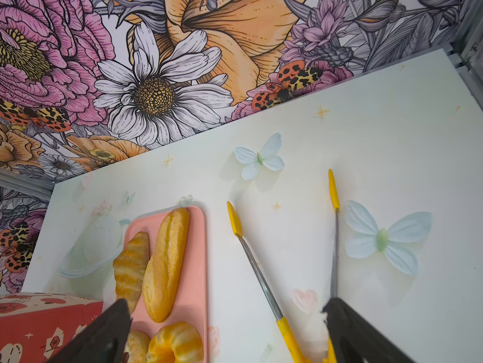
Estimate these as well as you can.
Should the camera swing left or right to carry the long loaf at x=164, y=266 away from the centre of the view? -> right
If the gripper moves right in the camera's view, relative to the long loaf at x=164, y=266 is it heading toward it or away from it? -> away from it
